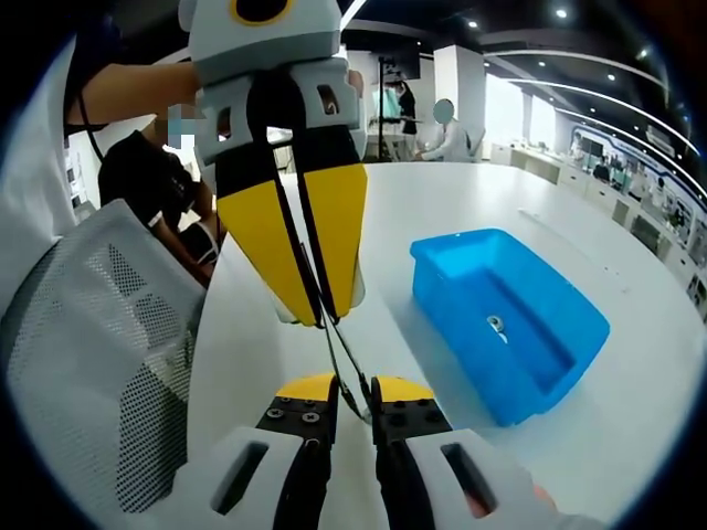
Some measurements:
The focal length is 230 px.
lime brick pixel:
Not found.
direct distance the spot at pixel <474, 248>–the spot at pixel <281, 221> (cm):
21.0
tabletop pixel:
<465, 203>
